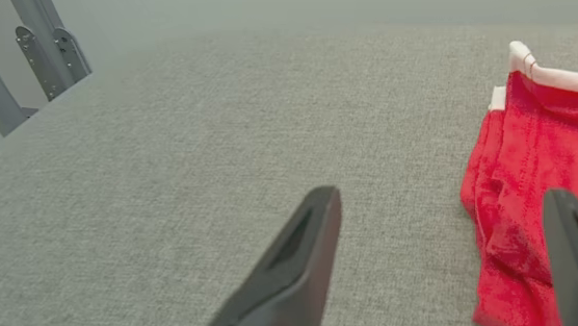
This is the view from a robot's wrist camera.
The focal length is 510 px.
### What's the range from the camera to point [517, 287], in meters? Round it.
0.16

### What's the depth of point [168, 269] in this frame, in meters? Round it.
0.23

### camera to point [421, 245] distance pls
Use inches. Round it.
8

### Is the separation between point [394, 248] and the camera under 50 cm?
Yes.

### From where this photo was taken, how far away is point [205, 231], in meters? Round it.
0.24

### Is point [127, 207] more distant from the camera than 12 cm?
Yes.

